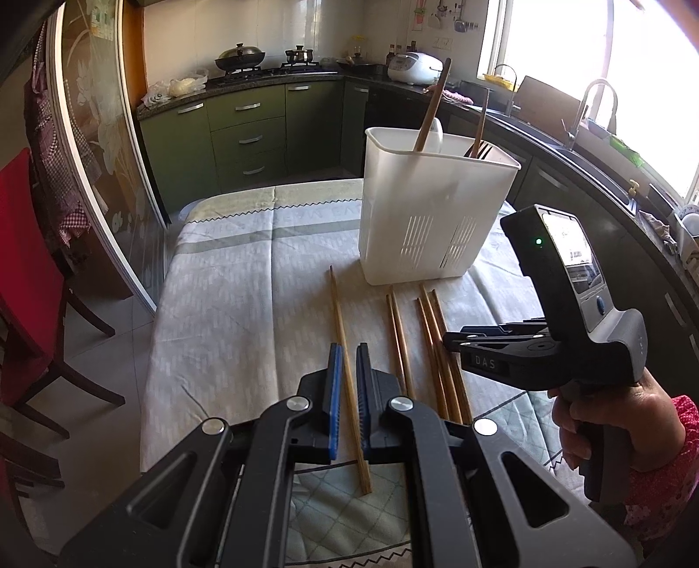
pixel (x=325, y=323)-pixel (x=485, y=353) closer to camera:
pixel (x=485, y=353)
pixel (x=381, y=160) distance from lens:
18.5 centimetres
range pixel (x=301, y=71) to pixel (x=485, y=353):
186.2 centimetres
